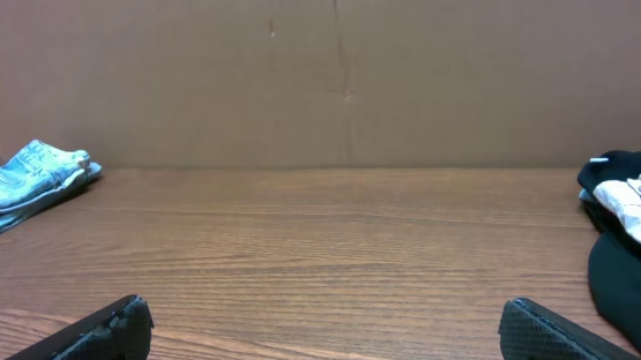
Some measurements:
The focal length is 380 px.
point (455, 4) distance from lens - 49.0 centimetres
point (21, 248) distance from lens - 51.6 centimetres
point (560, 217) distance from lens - 44.8 centimetres
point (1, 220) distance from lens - 56.5 centimetres
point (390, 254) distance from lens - 42.0 centimetres
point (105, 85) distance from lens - 67.8 centimetres
